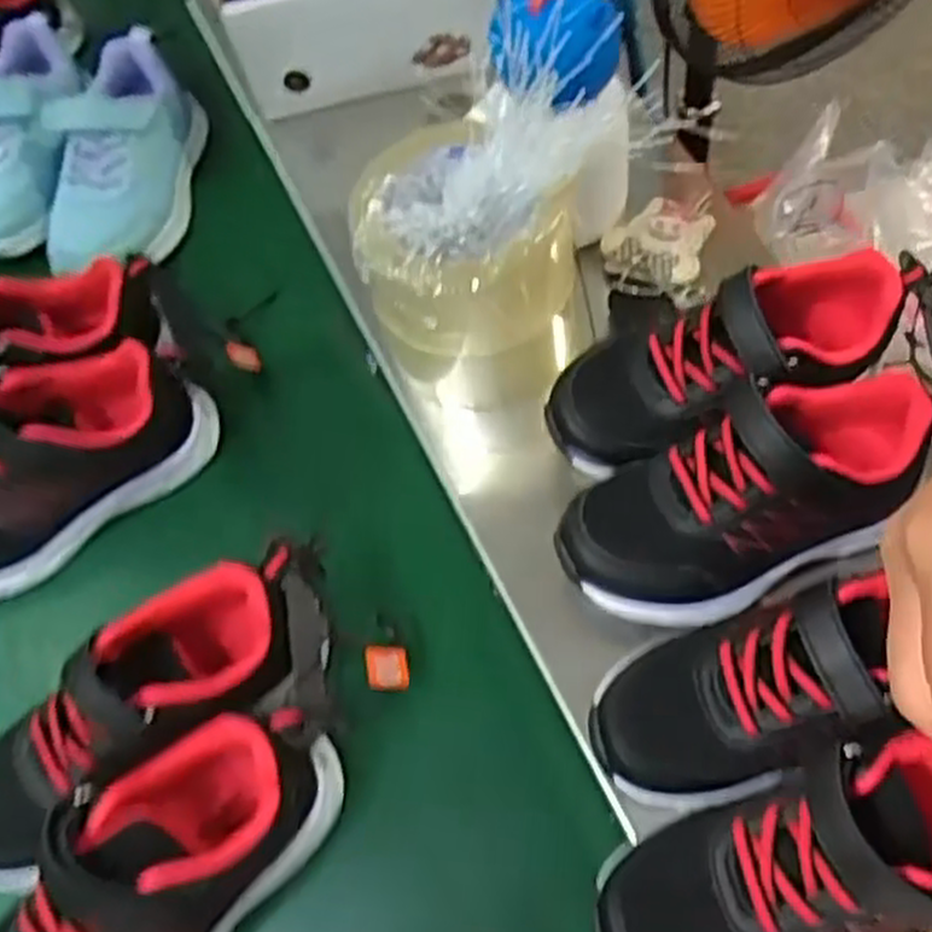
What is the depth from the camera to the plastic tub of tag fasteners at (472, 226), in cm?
50.2
